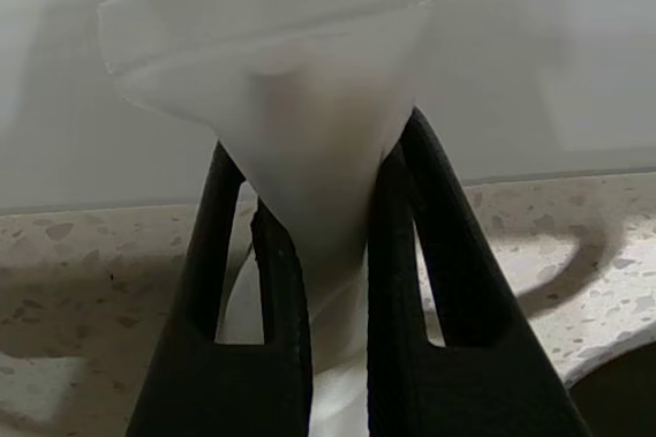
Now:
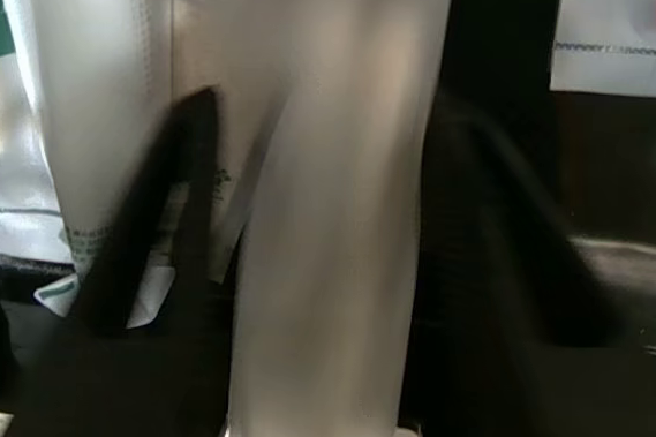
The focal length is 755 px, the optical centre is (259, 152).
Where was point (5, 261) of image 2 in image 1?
out of view
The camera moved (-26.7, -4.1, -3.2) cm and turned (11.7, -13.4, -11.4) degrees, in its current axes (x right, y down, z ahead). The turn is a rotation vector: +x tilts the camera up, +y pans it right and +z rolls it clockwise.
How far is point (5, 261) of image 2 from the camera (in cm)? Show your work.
In image 1: out of view, so can't triangulate
Depth ≈ 20.1 cm
